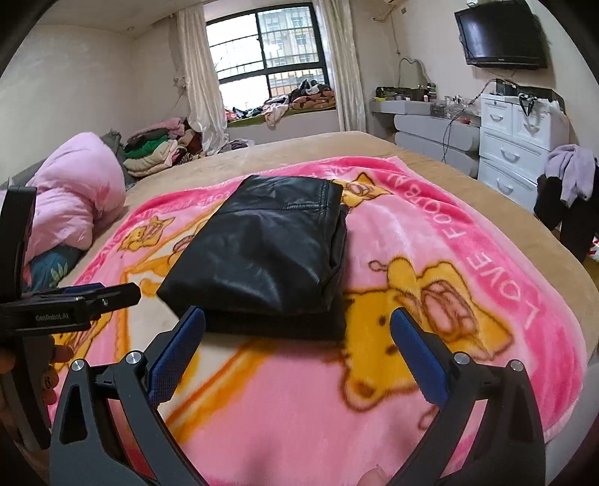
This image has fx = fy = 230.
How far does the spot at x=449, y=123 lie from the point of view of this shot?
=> 118.4 centimeters
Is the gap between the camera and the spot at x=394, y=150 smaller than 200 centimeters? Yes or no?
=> yes
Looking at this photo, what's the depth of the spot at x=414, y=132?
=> 170.6 centimeters
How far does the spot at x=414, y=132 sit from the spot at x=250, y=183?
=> 195.7 centimeters
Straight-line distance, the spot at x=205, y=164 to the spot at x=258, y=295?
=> 149.0 centimeters
